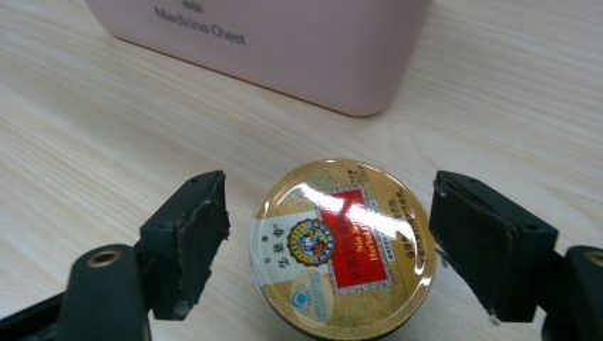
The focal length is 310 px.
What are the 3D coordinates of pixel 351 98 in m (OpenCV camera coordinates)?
(0.026, -0.037, 0.160)

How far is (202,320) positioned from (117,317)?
8.3 centimetres

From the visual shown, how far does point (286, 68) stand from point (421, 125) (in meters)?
0.081

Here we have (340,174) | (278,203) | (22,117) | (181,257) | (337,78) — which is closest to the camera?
(181,257)

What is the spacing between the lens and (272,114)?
0.177 m

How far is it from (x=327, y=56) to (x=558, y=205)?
13.1cm

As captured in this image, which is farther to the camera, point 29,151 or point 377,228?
point 29,151

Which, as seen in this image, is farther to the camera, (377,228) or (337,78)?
(337,78)

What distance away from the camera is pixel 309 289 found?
0.105 m

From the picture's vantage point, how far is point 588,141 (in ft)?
0.542

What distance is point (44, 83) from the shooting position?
192mm

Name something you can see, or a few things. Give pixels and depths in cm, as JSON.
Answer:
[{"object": "red label panel", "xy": [342, 249], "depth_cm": 11.1}]

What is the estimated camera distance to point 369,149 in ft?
0.538

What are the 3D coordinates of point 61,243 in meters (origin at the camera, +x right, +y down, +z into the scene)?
(-0.108, 0.033, 0.138)

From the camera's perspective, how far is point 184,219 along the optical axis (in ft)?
0.227

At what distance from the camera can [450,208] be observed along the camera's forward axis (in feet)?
0.280

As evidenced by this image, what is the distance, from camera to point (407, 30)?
0.423 ft

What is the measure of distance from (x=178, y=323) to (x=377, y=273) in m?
0.080
